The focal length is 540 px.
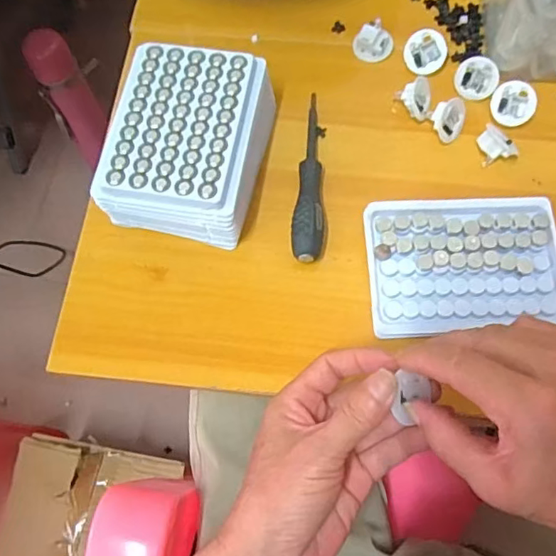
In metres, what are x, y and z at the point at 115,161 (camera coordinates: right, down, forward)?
(-0.106, -0.076, 0.356)

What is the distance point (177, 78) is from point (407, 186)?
7.19 inches

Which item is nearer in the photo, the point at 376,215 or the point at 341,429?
the point at 341,429

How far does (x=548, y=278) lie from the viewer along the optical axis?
0.367 meters

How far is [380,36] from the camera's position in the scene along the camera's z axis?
0.434 metres

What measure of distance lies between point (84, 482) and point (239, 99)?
494mm

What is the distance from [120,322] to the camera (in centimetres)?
37.5

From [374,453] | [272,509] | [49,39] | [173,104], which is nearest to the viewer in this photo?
[272,509]

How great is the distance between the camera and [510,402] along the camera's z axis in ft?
0.786

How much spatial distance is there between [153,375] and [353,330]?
13.8 centimetres

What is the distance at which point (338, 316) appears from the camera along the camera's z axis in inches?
14.88

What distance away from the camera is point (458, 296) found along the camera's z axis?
0.365m

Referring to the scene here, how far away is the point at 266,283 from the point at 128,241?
0.349ft

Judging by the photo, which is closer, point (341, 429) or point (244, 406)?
point (341, 429)

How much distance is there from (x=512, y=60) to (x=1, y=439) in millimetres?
648

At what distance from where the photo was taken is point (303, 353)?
14.63 inches

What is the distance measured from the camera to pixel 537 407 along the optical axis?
23.3 centimetres

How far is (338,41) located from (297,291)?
216mm

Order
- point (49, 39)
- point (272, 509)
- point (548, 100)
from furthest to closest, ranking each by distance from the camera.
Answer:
point (49, 39) → point (548, 100) → point (272, 509)

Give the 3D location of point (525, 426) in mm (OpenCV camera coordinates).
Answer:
(108, 65, 237)

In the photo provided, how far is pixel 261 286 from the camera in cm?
38.8

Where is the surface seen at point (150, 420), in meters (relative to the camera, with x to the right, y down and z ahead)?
(-0.192, 0.215, 0.821)

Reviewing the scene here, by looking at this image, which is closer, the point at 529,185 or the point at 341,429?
the point at 341,429
